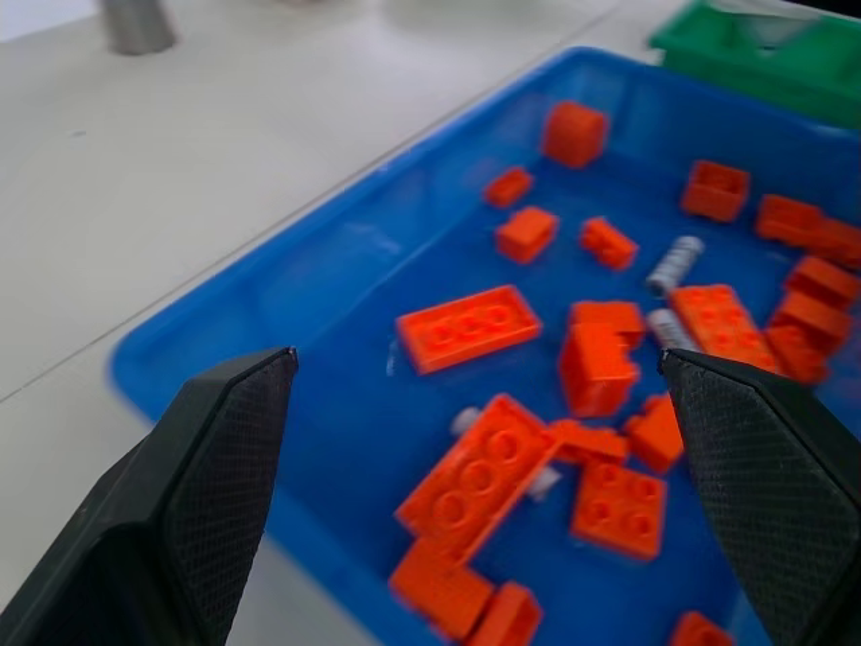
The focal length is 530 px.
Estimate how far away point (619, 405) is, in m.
0.23
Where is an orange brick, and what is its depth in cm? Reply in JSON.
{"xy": [525, 236], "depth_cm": 29.0}
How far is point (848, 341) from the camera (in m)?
0.25
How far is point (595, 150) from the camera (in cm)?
35.9
